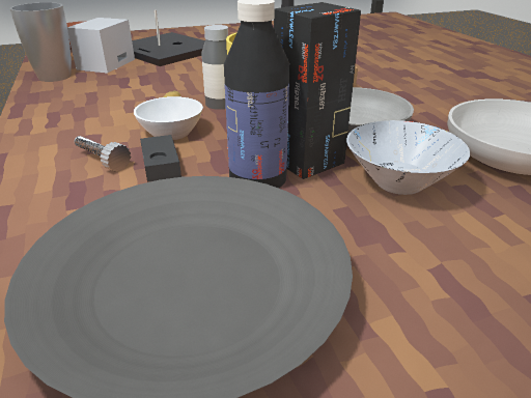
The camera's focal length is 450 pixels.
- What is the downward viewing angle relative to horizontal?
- 33 deg
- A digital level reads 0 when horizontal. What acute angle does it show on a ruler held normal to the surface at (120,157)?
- 0 deg
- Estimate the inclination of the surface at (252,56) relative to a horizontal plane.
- 64 deg
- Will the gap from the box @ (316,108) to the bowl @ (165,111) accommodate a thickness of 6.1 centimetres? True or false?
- True
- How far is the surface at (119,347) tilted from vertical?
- 72 deg
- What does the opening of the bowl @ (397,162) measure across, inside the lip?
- 10.8 centimetres
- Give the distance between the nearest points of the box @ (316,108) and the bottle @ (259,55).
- 0.5 centimetres
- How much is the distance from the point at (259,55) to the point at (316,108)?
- 8.0 centimetres
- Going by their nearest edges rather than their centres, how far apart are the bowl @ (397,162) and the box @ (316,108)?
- 0.7 centimetres
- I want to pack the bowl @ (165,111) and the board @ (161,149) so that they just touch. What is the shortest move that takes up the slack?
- 0.9 centimetres
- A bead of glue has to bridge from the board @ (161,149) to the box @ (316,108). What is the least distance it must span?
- 9.9 centimetres
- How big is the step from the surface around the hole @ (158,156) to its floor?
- 0.4 centimetres
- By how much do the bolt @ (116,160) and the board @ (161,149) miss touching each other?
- 1.2 centimetres
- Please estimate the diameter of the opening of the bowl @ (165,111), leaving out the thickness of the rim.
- 7.5 centimetres
